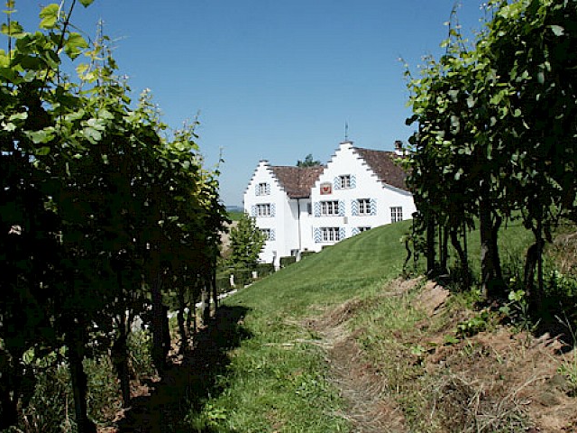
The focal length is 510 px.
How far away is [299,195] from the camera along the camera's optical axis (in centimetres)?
4605

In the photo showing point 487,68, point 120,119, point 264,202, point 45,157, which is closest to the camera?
point 45,157

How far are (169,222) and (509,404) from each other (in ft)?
14.6

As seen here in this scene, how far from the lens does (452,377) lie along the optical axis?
4.57m

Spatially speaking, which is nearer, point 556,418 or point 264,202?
point 556,418

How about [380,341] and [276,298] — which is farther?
[276,298]

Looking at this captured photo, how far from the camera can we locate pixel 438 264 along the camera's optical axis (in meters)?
9.55

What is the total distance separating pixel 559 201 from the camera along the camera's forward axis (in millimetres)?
4988

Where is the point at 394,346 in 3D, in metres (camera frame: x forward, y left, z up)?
(6.48, -1.35, -1.66)

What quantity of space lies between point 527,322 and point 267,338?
4725 millimetres

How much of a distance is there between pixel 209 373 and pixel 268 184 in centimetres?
4051

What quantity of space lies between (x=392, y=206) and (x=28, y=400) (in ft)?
123

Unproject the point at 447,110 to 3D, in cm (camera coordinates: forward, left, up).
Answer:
(687, -216, 144)

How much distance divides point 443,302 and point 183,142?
4.21 metres

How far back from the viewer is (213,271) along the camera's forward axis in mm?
11676

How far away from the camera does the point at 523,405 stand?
3.82 meters

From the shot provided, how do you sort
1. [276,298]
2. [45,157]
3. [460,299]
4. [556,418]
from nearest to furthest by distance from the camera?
1. [45,157]
2. [556,418]
3. [460,299]
4. [276,298]

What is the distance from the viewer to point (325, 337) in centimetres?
878

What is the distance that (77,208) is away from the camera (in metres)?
3.26

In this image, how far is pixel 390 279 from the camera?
446 inches

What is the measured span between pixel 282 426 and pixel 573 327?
2.91 m

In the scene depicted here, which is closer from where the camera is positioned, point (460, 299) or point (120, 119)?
point (120, 119)

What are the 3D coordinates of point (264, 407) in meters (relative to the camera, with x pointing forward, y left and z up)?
(5.45, 0.25, -2.04)
